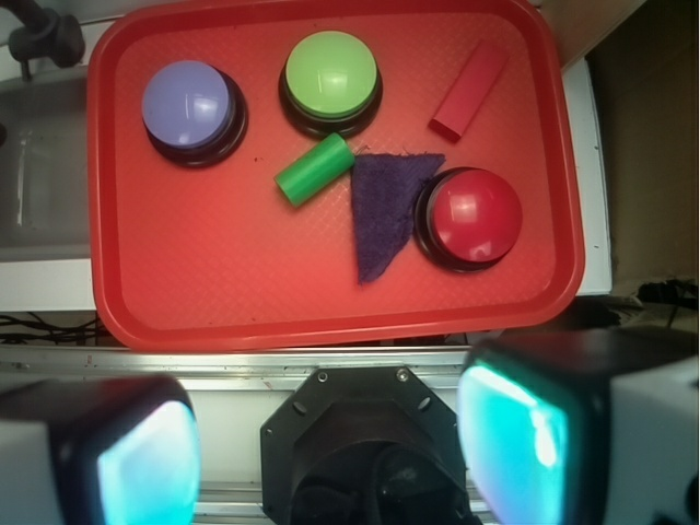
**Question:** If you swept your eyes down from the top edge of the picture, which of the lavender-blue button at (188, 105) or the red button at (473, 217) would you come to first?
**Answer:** the lavender-blue button

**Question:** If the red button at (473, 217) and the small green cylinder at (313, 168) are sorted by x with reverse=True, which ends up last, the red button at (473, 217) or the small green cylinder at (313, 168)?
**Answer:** the small green cylinder

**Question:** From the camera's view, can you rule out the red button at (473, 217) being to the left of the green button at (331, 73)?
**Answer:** yes

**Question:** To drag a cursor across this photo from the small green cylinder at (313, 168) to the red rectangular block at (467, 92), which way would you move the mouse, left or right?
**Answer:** right

